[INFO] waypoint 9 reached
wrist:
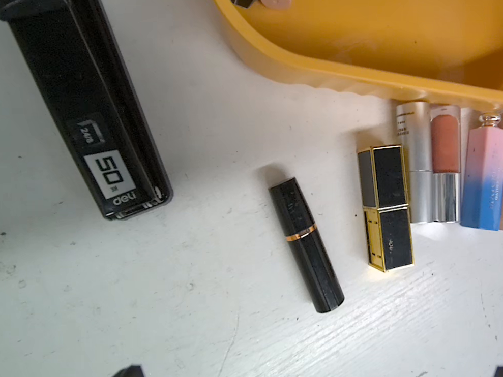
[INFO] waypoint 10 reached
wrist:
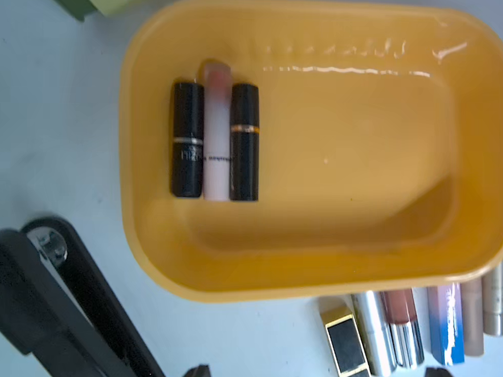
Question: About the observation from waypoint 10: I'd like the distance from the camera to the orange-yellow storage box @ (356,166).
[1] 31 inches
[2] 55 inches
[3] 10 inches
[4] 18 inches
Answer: [3] 10 inches

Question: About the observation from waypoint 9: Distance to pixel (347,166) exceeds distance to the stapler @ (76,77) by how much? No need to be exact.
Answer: 2 inches

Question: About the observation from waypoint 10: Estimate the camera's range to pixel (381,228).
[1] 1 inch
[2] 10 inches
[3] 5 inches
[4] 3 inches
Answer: [2] 10 inches

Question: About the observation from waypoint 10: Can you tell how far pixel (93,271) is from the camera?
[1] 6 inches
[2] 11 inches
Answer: [2] 11 inches

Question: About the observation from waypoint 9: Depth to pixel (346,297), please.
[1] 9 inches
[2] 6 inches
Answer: [1] 9 inches

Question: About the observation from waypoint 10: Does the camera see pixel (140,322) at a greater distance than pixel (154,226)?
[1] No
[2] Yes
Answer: [2] Yes

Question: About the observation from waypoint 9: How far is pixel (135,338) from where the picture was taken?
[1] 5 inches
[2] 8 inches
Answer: [2] 8 inches

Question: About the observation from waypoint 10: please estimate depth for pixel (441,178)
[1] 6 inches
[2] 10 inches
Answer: [2] 10 inches

